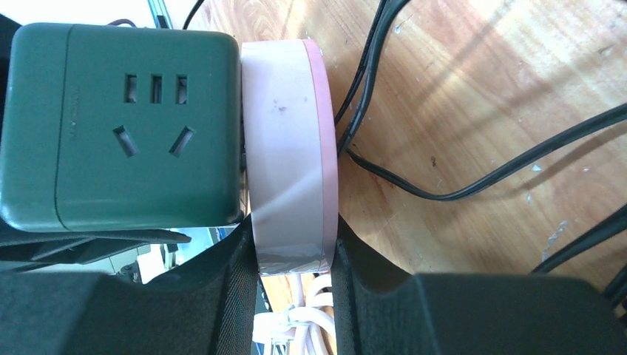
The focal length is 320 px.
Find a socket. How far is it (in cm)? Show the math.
Position in the image: (120, 144)
Endpoints: (120, 27), (120, 229)
Size in the image = 229 - 27 = 202 px
Actual size ≈ 5.6 cm
Depth = focal length × actual size / size in the image = 320 × 5.6 / 202 = 8.9 cm
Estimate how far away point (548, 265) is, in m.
0.09
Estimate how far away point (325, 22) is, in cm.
15.6
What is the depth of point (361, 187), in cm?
15.4
